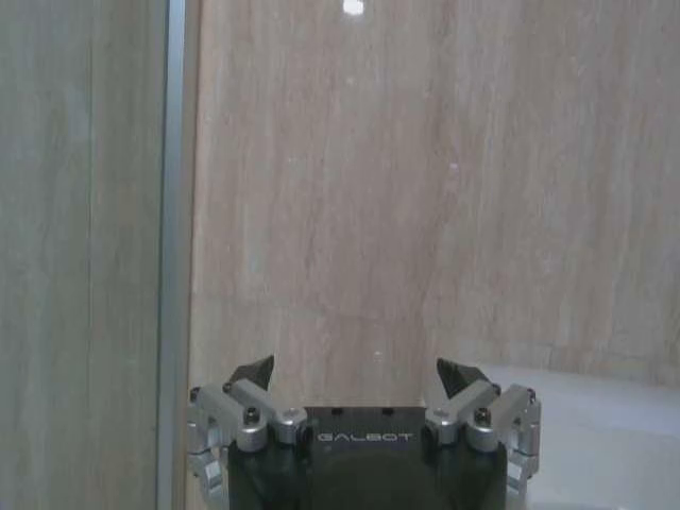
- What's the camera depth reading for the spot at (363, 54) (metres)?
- The depth is 0.511 m.
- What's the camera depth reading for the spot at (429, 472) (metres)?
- The depth is 0.112 m.
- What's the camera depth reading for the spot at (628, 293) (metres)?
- The depth is 0.521 m.
